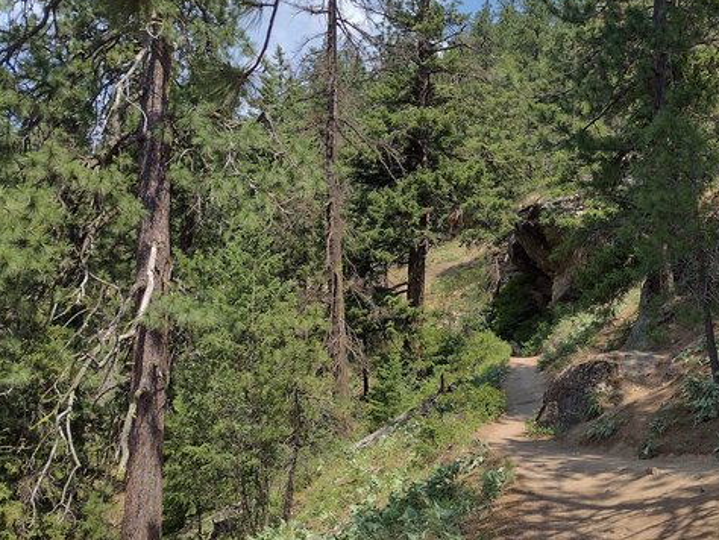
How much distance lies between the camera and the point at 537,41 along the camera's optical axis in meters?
49.6

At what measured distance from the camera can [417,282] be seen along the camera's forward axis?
20315mm

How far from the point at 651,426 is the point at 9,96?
9113mm

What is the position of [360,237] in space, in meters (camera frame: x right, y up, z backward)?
(0.05, 0.88, -19.66)

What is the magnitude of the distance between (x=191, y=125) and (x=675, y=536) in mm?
7105

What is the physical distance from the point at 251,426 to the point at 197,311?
10.9 ft

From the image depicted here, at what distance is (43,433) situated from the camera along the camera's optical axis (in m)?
11.6

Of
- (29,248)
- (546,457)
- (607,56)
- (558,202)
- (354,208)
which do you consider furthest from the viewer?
(558,202)

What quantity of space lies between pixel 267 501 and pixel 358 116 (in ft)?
33.8

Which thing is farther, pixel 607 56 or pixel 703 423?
pixel 607 56

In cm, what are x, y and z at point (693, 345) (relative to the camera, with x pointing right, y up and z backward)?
(631, -142, -1321)

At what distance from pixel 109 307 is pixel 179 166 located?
6.72ft

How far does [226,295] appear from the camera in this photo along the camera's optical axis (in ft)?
38.0

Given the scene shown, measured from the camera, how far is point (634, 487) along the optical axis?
27.3 ft

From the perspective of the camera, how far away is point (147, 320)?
8630 mm

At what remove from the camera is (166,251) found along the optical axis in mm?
9234

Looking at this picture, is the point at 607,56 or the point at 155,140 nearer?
the point at 155,140

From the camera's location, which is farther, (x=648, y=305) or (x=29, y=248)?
(x=648, y=305)

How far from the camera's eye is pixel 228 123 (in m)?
9.93

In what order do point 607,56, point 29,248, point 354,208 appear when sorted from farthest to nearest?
1. point 354,208
2. point 607,56
3. point 29,248

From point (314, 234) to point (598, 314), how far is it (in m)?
8.93

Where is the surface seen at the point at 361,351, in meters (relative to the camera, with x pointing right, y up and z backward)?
(0.09, -2.04, -18.51)

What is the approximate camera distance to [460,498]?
8.45 metres
